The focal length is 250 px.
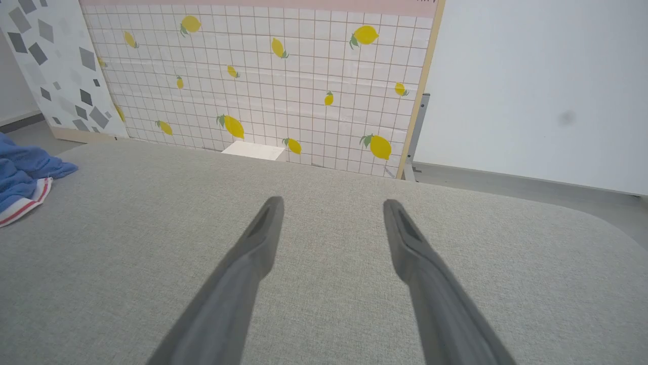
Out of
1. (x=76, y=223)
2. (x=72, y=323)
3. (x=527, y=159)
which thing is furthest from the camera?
(x=527, y=159)

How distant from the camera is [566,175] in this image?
90.2 centimetres

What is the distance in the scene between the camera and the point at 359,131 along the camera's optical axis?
82.5 cm

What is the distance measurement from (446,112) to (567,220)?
2.027 feet

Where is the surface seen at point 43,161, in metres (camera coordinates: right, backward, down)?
(-0.414, -0.349, -0.032)

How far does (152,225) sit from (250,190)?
0.126 meters

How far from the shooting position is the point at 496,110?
2.773ft

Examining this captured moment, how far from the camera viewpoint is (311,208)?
1.099ft

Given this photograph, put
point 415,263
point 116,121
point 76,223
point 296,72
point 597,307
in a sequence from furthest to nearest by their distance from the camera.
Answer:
point 116,121 → point 296,72 → point 76,223 → point 597,307 → point 415,263

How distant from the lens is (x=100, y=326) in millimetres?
192

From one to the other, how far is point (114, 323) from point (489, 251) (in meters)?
0.381

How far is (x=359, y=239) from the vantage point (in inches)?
11.52

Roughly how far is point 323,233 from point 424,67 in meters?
0.613

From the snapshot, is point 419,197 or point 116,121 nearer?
point 419,197

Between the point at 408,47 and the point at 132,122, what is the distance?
1.106 metres

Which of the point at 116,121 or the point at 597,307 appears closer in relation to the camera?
the point at 597,307

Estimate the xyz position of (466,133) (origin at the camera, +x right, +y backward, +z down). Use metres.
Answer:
(0.529, -0.909, -0.182)

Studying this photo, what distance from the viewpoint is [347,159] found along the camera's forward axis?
894 millimetres

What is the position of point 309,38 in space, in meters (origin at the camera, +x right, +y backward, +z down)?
(-0.038, -0.712, -0.418)

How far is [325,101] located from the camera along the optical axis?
79.8 centimetres

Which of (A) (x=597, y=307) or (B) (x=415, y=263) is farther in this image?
(A) (x=597, y=307)

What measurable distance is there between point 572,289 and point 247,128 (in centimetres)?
91.7

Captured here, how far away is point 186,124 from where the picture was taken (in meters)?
0.975
